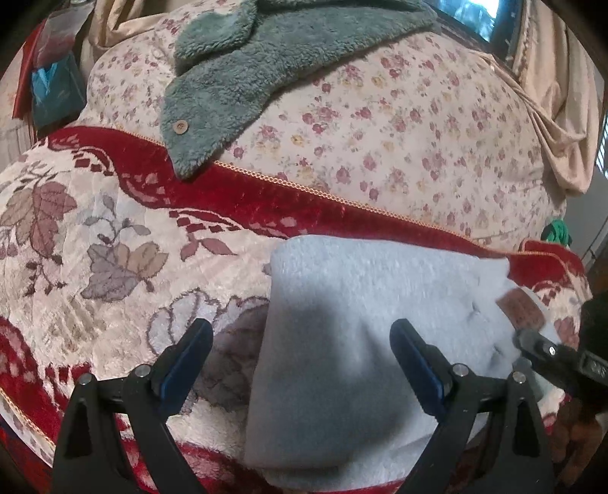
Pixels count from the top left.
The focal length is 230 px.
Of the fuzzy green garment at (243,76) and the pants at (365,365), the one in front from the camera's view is the pants.
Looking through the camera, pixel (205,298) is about 229 mm away.
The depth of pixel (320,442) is 100 mm.
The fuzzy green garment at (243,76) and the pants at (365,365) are 438 mm apart.
